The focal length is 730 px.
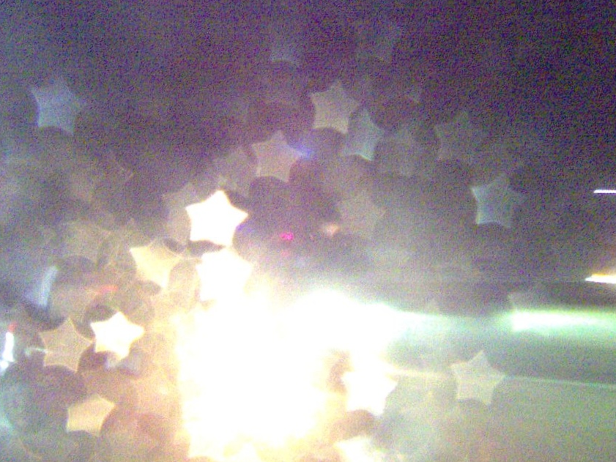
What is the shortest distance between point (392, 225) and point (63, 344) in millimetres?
39568

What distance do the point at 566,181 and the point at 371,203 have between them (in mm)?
12667

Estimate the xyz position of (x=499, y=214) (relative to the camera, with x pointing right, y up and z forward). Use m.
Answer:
(11.03, 0.89, 42.97)

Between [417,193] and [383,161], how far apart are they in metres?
9.64

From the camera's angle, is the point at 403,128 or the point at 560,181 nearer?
the point at 560,181

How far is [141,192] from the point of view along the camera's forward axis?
74125mm

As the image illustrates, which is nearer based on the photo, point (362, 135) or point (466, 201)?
point (466, 201)

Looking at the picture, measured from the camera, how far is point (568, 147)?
44973 millimetres

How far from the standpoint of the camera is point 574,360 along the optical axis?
1065 centimetres

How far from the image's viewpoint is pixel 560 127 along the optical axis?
55.4m

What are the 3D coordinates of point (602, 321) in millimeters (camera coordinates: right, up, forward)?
(4197, -1262, 10607)

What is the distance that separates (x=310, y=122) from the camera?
209 feet

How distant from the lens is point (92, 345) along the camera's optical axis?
253 inches

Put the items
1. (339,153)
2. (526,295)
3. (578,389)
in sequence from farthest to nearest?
(339,153) > (526,295) > (578,389)

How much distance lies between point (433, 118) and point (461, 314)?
47862 millimetres

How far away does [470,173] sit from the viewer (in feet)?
142

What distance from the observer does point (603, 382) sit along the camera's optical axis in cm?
1032

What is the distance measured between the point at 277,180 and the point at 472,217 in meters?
17.0

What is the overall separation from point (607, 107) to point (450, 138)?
486 inches

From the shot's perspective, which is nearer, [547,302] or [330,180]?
[547,302]

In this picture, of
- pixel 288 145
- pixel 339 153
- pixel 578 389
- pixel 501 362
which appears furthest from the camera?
pixel 339 153

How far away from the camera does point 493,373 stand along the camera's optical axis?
33.6 ft

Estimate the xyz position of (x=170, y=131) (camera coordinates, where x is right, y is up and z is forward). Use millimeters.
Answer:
(-12196, 8538, 64444)
